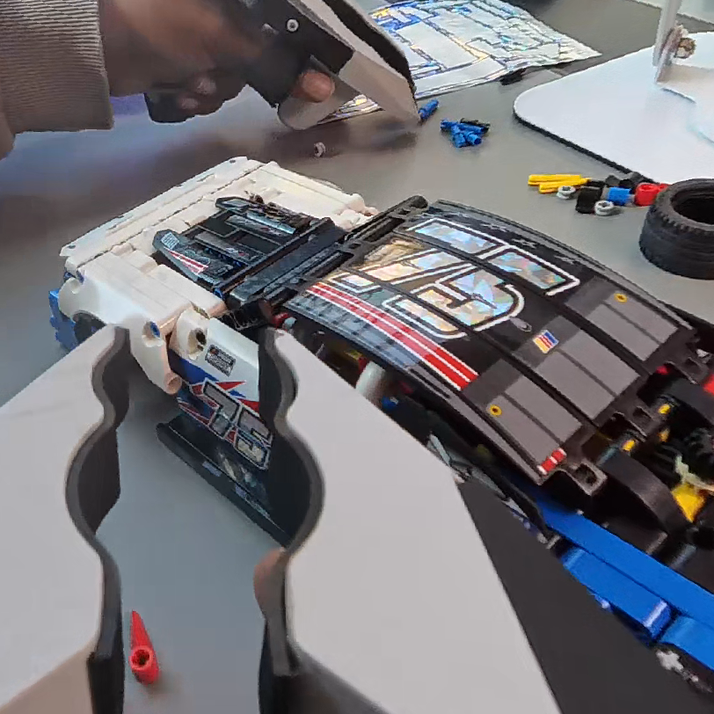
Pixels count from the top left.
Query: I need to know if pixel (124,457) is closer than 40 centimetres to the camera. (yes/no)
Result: Yes.
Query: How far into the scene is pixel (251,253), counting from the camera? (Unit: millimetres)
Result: About 257 millimetres.
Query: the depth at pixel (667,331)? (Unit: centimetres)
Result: About 20.9 centimetres.
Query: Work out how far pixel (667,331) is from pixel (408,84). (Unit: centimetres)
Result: About 25.8 centimetres.
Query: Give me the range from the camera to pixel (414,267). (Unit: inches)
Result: About 8.4 inches.
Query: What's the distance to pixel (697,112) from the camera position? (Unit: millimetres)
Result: About 420 millimetres.
